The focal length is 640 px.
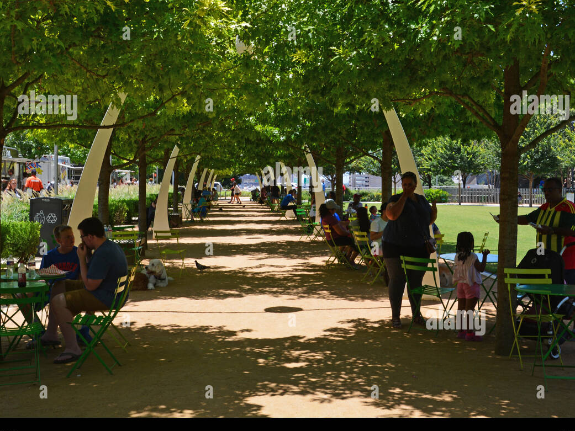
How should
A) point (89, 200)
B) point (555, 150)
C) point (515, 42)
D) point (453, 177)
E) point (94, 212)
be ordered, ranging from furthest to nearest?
point (453, 177) → point (555, 150) → point (94, 212) → point (89, 200) → point (515, 42)

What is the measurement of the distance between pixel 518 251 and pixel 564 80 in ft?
32.9

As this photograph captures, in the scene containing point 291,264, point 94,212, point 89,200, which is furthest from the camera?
point 94,212

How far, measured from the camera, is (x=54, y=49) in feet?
20.8

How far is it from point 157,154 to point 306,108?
9.96 meters

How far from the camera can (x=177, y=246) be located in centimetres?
1932

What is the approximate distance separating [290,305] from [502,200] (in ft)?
13.4

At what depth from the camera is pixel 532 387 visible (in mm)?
5759

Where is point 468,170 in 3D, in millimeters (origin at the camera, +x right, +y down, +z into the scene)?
(19559, -4846, 68947)

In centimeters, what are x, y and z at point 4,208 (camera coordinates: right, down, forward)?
(-696, -18, 1576)

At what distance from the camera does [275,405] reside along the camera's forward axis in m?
5.27

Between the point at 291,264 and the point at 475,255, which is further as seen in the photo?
the point at 291,264

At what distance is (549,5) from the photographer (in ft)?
18.9

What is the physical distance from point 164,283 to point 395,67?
6.51 metres

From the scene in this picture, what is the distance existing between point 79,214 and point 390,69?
7086 mm

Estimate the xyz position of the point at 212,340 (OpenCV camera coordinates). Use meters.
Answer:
(-0.90, 1.51, 7.78)

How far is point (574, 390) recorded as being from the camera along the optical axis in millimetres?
5667

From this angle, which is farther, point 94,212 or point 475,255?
point 94,212

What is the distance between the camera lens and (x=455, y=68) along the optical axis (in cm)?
784

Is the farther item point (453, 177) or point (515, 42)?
point (453, 177)

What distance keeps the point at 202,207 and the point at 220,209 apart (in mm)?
14237

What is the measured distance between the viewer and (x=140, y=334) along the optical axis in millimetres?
8062

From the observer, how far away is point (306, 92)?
12095 mm
